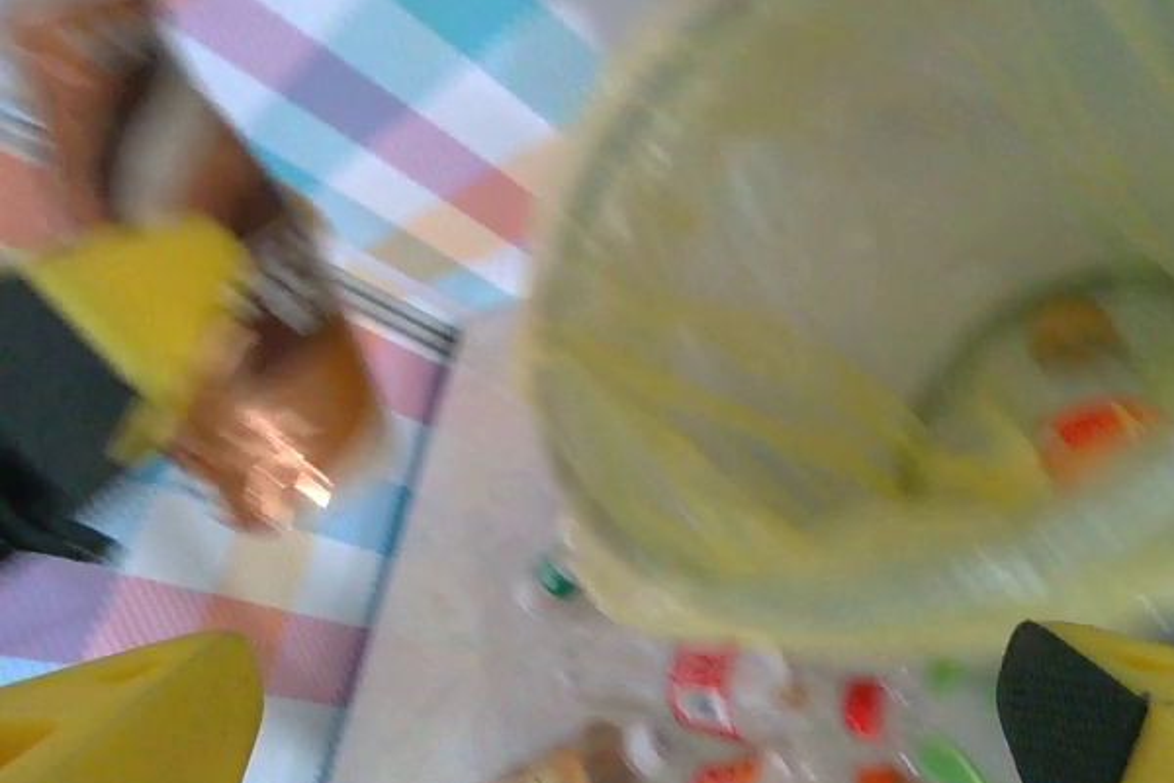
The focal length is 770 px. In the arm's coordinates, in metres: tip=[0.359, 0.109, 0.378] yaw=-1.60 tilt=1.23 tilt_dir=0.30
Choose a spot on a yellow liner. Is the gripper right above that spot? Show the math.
Yellow liner: pixel (785, 492)
Going straight down, the gripper lands: below the image
Gap right in the image ≈ -0.094 m
Gap up in the image ≈ 0.141 m
Image right, in the arm's axes = (cos(yaw), sin(yaw)) = (cos(-1.60), sin(-1.60)) = (-0.029, -1.000)
Image up, in the arm's axes = (-sin(yaw), cos(yaw)) = (1.000, -0.029)
Move = gap right × image right + gap up × image up = -0.094 × (-0.029, -1.000) + 0.141 × (1.000, -0.029) = (0.144, 0.090) m
Target = tip + move = (0.359, 0.109) + (0.144, 0.090) = (0.503, 0.199) m
Length of the move = √(0.144² + 0.090²) = 0.170 m
Lined up (within 0.02 m)? 0.170 ≥ 0.02, so no
